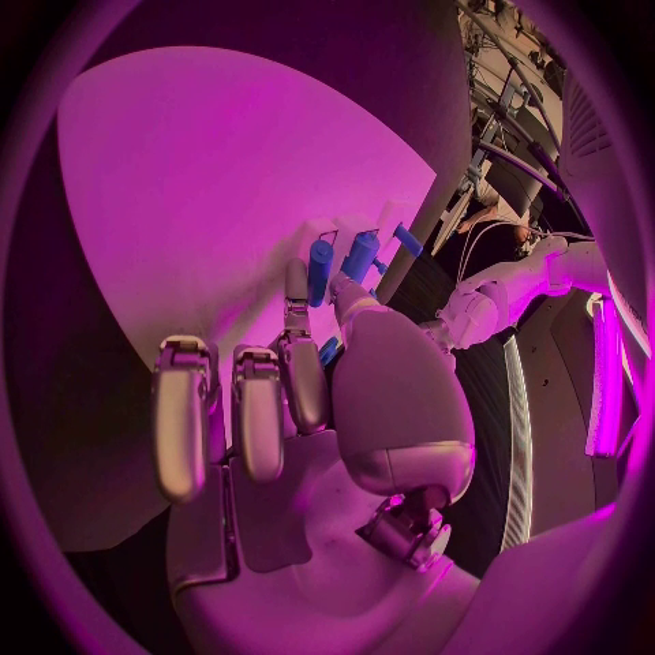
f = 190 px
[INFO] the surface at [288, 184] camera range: 86 mm
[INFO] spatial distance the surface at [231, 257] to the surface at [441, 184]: 438 mm
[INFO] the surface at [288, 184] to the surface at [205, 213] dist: 44 mm
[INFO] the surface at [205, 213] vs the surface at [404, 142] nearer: the surface at [205, 213]
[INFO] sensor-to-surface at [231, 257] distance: 87 mm
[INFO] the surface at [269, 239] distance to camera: 100 mm
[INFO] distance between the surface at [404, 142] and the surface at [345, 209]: 88 mm
